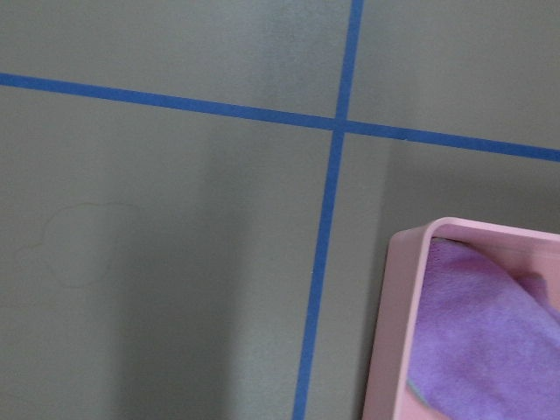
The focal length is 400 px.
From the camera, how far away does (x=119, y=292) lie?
33.8 centimetres

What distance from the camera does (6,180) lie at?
1.113 ft

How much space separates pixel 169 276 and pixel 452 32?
0.320m

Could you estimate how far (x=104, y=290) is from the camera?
0.338 metres

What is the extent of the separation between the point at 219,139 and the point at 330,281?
152 millimetres

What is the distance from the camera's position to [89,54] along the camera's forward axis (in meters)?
0.344

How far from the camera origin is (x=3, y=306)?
336mm

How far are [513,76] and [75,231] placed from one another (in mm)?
395

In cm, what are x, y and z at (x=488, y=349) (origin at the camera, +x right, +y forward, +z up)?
(14.5, 28.2, -9.8)

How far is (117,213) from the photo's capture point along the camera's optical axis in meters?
0.340

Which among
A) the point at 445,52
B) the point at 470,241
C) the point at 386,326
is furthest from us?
the point at 445,52

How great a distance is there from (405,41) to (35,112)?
321mm

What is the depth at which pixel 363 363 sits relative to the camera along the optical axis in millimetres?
339

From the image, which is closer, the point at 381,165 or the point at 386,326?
the point at 386,326

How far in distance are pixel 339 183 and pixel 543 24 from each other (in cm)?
22.7

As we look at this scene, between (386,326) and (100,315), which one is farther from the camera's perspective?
(100,315)

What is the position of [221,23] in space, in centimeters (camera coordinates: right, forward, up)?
(-5.1, 34.6, 15.9)

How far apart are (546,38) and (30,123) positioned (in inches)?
17.68

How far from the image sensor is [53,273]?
33.8 cm

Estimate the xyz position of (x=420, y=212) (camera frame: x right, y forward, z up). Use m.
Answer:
(0.118, 0.344, -0.003)

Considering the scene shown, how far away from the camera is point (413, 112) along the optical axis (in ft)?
1.135

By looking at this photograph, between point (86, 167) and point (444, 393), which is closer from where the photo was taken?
point (444, 393)

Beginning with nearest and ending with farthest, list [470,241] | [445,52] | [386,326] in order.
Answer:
[386,326], [470,241], [445,52]
